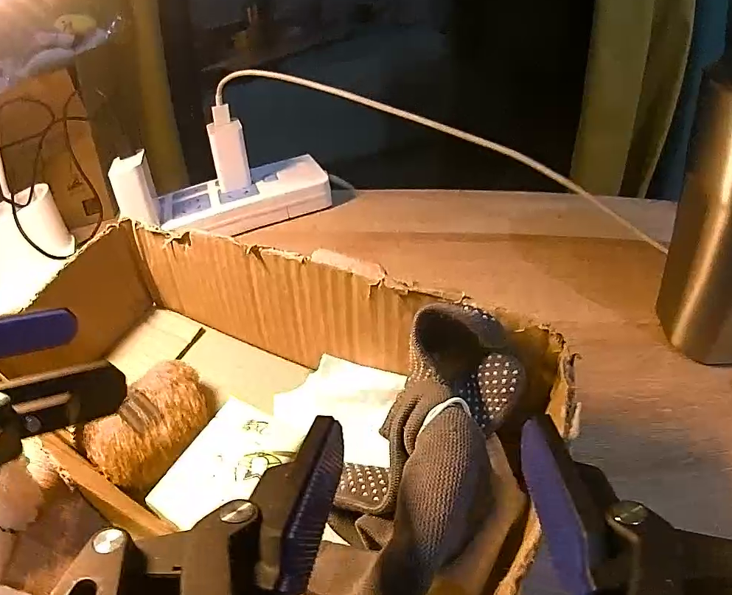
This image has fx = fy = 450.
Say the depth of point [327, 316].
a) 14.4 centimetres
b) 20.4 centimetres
b
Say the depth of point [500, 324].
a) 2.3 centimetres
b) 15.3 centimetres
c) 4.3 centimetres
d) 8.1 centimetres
b
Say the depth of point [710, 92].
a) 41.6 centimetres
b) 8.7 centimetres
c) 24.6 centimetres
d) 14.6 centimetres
d
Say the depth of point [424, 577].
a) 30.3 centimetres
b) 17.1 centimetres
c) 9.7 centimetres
c
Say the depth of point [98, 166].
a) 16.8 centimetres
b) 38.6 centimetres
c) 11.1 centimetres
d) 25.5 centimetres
b
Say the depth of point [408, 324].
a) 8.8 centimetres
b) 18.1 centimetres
b
